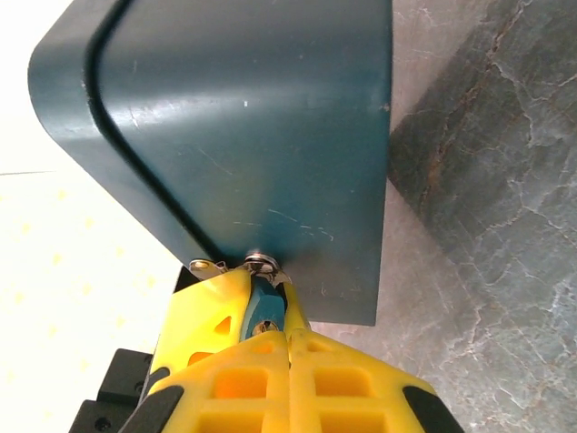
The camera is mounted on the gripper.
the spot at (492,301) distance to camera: 0.156 m
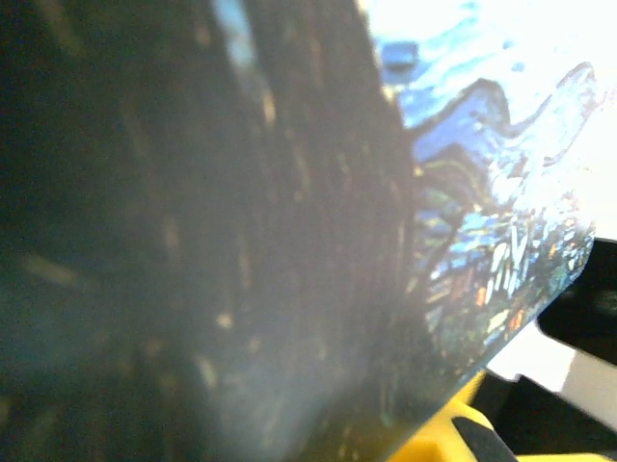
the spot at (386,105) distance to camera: 0.047 m
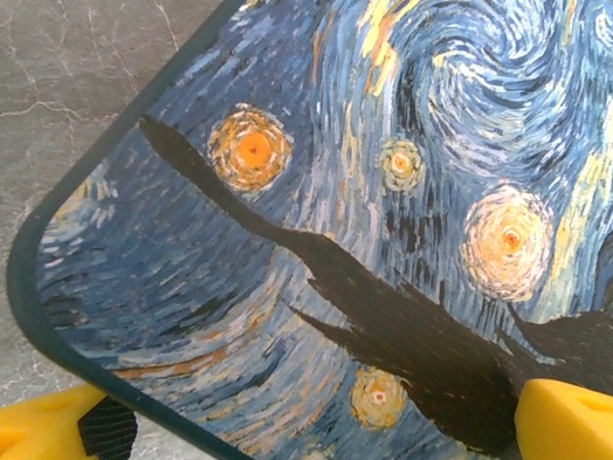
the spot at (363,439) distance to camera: 0.080 m
